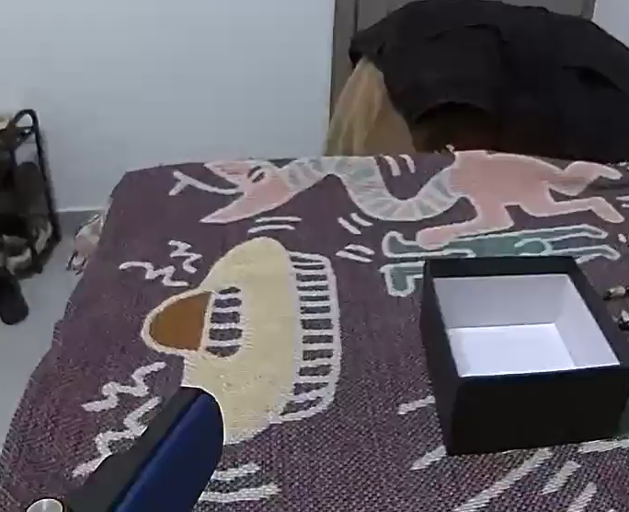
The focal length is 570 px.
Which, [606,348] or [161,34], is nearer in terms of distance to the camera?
[606,348]

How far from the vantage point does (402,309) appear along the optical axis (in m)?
0.410

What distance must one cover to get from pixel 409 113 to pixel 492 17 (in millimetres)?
231

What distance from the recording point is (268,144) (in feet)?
6.194

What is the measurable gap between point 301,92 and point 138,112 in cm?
55.2

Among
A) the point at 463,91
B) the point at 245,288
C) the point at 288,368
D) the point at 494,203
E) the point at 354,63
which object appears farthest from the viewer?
the point at 354,63

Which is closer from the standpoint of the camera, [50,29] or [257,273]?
[257,273]

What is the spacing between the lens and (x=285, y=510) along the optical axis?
0.269m

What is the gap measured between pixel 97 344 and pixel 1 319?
4.917ft

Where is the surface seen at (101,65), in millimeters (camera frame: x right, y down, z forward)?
(-724, -591, 1691)

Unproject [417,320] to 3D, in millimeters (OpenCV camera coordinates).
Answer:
(73, 46, 400)

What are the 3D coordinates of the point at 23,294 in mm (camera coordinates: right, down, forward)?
(-978, 133, 1701)

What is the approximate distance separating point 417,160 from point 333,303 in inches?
9.53

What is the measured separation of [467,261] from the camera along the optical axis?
1.183 feet

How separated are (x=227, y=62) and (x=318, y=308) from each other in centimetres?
148.8

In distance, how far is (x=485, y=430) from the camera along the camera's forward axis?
0.280 m

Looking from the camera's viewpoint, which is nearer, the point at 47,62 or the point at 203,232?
the point at 203,232

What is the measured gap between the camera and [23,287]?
1736 mm

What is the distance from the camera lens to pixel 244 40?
1.688 m

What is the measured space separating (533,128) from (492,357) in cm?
54.3

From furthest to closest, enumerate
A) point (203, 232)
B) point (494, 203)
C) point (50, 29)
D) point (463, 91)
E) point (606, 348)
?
point (50, 29)
point (463, 91)
point (494, 203)
point (203, 232)
point (606, 348)

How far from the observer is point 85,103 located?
68.83 inches

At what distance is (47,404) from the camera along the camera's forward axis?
0.314 meters
